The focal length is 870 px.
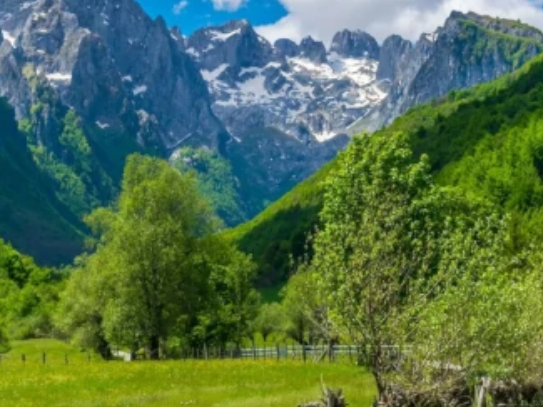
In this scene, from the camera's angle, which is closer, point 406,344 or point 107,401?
point 406,344

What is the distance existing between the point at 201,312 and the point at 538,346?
47783mm

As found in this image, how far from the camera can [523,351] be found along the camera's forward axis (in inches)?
1185

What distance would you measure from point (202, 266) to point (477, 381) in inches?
1929

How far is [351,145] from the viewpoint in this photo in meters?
60.2

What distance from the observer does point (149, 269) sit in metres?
72.0

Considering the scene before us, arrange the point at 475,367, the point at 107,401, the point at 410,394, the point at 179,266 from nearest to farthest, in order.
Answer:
the point at 410,394
the point at 475,367
the point at 107,401
the point at 179,266

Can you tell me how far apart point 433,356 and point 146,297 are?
50.6m

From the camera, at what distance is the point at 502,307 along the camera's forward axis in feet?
89.9

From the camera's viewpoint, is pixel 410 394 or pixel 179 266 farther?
pixel 179 266

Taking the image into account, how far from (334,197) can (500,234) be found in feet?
53.2

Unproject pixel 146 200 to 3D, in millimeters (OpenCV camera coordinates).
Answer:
(-10517, -268, 73625)

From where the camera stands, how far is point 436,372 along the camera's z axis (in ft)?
78.2

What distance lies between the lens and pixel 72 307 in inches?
3046

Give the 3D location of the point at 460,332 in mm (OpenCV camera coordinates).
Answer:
(5336, 3604, 25467)

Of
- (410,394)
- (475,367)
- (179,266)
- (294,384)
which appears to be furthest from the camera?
(179,266)

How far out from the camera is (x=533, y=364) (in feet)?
102

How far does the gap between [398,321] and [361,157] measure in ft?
107

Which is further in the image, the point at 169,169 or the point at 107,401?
the point at 169,169

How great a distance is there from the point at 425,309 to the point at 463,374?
7.01ft

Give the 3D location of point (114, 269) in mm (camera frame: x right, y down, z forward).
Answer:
(-12732, 5240, 71818)

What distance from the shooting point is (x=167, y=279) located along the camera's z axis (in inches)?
2856

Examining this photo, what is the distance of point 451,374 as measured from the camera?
79.6ft
